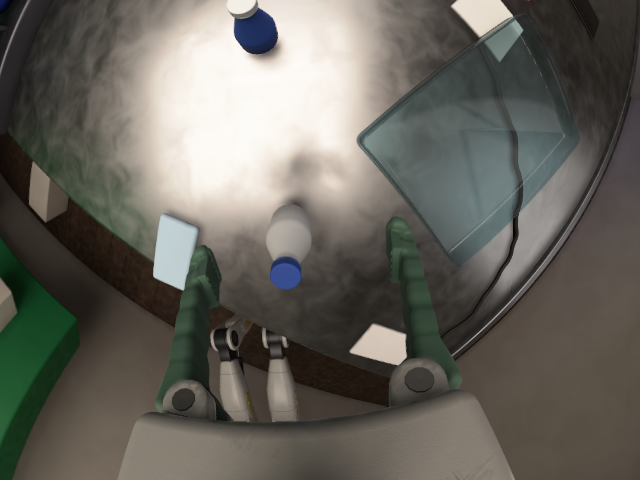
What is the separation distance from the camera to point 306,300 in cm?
41.7

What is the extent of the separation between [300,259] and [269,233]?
0.173ft

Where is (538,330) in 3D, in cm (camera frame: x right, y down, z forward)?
(180.9, 74.9, 137.0)

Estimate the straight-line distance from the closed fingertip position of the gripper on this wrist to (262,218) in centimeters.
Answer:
18.8

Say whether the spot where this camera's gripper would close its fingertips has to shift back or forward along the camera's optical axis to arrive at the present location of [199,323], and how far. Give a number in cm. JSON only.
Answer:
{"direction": "back", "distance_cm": 6.8}

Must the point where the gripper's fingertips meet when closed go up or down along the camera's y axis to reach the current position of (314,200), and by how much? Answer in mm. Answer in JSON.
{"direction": "up", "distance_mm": 63}

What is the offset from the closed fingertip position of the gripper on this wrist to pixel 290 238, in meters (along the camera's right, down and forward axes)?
(-0.017, -0.009, 0.085)

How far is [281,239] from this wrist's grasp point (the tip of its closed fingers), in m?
0.09

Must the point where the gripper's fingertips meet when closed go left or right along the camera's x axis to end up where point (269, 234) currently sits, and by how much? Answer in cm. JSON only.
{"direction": "left", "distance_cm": 4.4}

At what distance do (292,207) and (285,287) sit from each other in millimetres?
128

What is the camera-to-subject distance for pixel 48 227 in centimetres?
104.6

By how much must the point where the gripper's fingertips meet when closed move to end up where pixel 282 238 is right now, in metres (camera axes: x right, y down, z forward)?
(-0.025, -0.009, 0.084)

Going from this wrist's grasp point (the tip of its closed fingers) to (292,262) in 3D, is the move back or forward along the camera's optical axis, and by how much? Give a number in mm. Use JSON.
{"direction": "forward", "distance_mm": 49}

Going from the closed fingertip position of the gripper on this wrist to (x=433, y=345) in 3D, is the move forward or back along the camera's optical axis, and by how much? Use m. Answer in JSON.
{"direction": "back", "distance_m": 0.101}

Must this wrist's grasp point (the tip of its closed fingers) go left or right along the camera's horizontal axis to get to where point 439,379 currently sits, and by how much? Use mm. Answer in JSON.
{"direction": "right", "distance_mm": 51}

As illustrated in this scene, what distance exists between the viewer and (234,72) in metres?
0.26

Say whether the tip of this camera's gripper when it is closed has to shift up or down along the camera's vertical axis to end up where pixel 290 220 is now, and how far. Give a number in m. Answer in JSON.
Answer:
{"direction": "up", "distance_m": 0.030}

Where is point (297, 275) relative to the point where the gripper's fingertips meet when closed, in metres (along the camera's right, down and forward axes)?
(-0.006, 0.026, 0.051)

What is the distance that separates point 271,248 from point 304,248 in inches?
1.42

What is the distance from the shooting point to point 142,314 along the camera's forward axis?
135.4 cm
